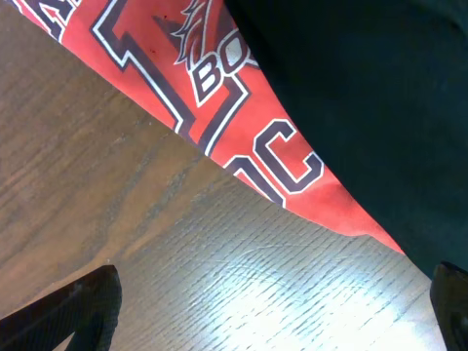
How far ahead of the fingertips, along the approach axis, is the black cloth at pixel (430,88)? ~0.133m
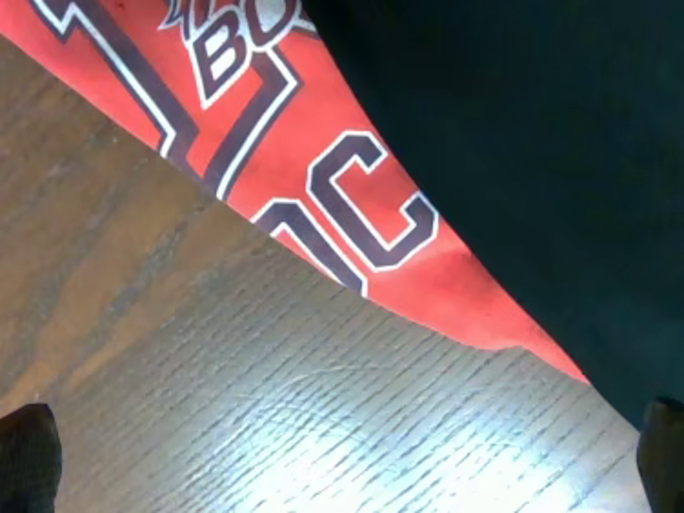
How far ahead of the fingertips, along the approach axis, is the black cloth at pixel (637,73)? ~0.133m
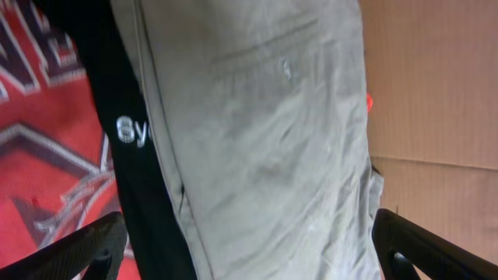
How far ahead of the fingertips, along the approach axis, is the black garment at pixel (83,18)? ~0.058m
